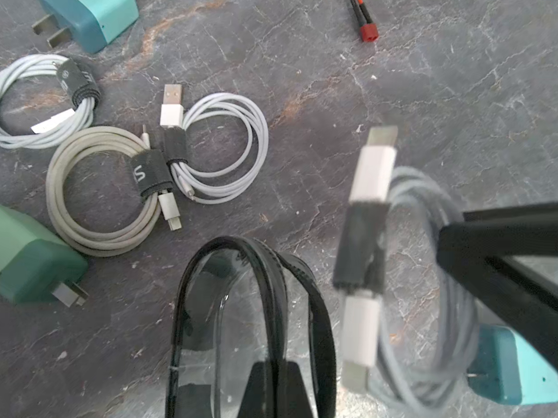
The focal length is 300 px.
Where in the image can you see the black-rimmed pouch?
(242, 323)

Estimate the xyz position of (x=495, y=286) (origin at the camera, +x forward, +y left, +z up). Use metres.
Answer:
(0.101, -0.072, -0.024)

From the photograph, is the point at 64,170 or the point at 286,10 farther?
the point at 286,10

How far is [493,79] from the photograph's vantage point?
27.5 cm

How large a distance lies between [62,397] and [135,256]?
0.259 feet

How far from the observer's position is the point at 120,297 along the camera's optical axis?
178mm

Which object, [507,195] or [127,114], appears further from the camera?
[507,195]

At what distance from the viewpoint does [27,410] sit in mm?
157

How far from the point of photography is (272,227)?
0.206 m

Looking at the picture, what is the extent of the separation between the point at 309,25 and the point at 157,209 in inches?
7.28

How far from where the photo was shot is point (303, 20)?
0.815ft

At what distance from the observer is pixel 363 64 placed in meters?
0.251

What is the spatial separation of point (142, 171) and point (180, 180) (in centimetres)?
2.3

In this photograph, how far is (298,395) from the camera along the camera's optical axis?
0.254 ft

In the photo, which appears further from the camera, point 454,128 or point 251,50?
point 454,128

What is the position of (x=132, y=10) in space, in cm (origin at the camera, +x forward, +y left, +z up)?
(20.7, 10.2, 12.9)

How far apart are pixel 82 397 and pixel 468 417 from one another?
9.56 inches

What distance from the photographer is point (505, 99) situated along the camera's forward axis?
27.3cm
